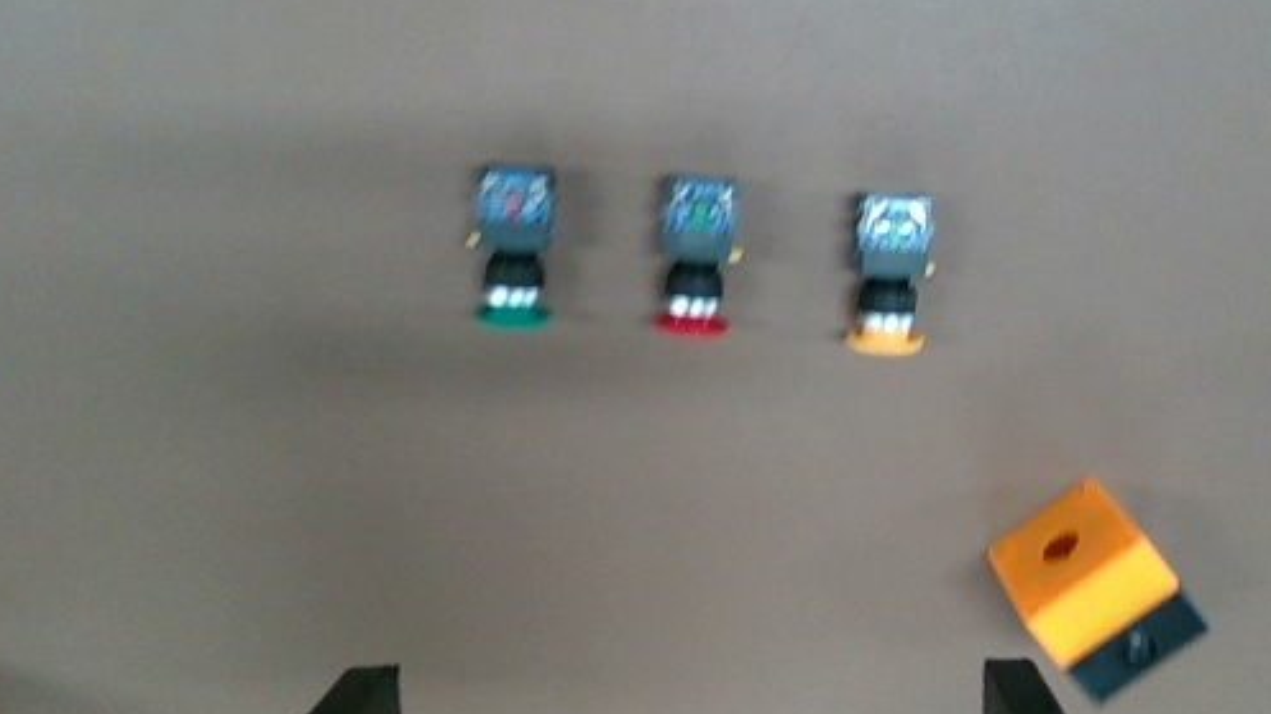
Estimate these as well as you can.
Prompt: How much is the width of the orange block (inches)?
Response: 2.8 inches

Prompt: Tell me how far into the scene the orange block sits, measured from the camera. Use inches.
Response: 19.3 inches

